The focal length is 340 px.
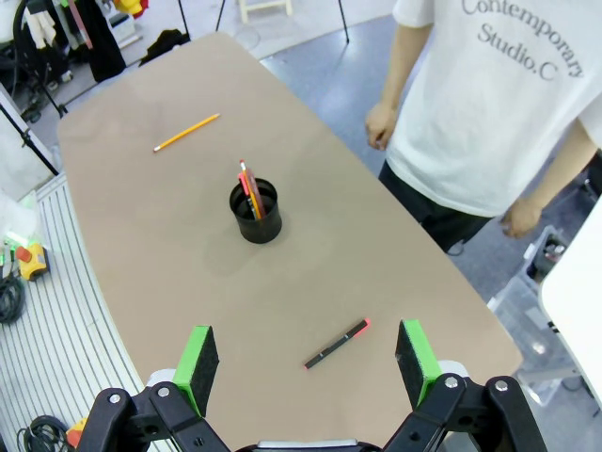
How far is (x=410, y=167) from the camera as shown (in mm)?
770

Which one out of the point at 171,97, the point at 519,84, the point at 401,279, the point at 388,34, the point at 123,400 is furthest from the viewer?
the point at 388,34

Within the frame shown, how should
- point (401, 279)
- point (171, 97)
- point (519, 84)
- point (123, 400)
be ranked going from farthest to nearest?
1. point (171, 97)
2. point (401, 279)
3. point (519, 84)
4. point (123, 400)

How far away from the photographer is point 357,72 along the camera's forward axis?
217.0 centimetres

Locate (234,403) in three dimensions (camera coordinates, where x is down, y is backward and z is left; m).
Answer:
(0.282, -0.520, 0.111)

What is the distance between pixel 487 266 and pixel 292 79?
1.68 meters

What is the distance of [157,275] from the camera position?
2.022 feet

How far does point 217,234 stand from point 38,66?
9.215 feet

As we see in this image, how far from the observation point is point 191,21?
8.213 feet

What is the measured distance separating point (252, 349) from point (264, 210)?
24.5 cm

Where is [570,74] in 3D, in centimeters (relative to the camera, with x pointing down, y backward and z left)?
(-24.0, -35.7, -40.5)

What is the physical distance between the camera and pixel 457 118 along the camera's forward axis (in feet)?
1.89

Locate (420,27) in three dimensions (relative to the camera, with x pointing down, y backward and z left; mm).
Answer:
(-415, -571, -241)

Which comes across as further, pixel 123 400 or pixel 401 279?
pixel 401 279

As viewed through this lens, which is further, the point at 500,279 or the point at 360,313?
the point at 500,279

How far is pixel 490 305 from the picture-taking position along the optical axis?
53.26 inches

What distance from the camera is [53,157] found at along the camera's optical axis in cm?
194.4

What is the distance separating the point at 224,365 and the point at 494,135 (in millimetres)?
633

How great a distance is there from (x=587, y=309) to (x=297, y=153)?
0.74 m

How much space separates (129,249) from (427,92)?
2.228 feet

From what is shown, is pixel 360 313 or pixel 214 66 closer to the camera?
pixel 360 313

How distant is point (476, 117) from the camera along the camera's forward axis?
54.2cm

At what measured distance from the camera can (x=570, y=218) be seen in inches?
65.20
